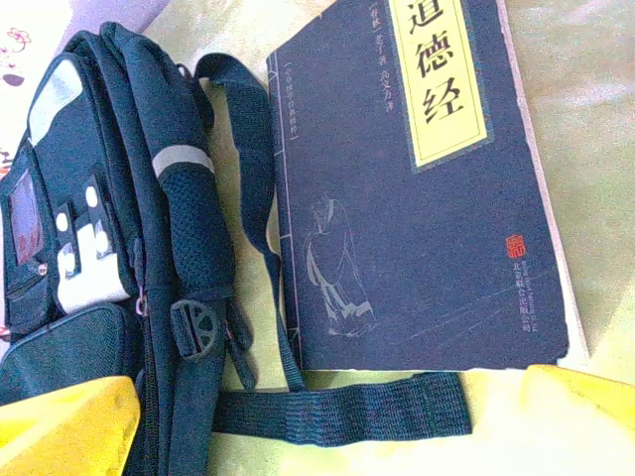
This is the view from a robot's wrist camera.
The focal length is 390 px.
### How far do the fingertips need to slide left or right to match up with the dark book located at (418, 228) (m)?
0.037 metres right

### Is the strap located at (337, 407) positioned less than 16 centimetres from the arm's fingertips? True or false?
True

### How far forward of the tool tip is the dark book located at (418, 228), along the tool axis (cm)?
7.1 centimetres

